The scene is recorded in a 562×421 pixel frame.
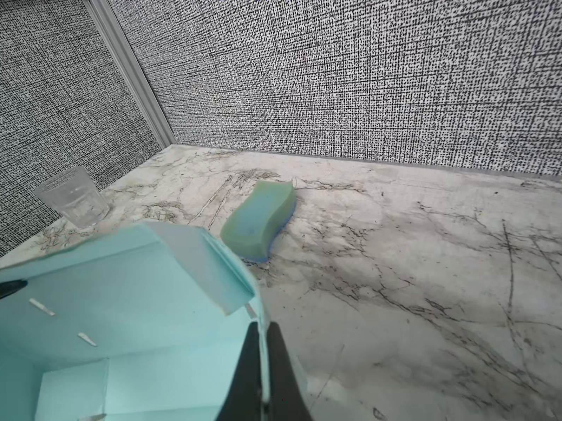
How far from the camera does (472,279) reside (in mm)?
214

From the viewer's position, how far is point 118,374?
19.1 centimetres

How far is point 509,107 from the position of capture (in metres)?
0.287

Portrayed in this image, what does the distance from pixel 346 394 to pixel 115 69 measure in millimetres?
783

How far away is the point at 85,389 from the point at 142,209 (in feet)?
0.975

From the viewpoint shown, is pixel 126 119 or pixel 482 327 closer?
pixel 482 327

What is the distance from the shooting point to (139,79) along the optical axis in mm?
600

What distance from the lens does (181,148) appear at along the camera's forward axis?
2.030 ft

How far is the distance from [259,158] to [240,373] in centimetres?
43.1

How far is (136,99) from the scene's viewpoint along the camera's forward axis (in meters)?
0.631

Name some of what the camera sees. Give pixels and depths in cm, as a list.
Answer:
- wavy green sponge (260, 218): 28.5 cm

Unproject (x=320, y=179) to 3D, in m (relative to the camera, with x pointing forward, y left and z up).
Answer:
(0.368, -0.060, 0.045)

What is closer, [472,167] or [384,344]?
[384,344]

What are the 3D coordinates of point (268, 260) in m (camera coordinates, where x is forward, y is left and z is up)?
(0.277, 0.016, -0.054)

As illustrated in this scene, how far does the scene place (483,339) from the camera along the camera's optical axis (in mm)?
182

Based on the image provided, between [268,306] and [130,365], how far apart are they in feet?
0.405

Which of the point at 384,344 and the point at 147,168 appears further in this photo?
the point at 147,168

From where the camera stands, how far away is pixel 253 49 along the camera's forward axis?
41.1cm
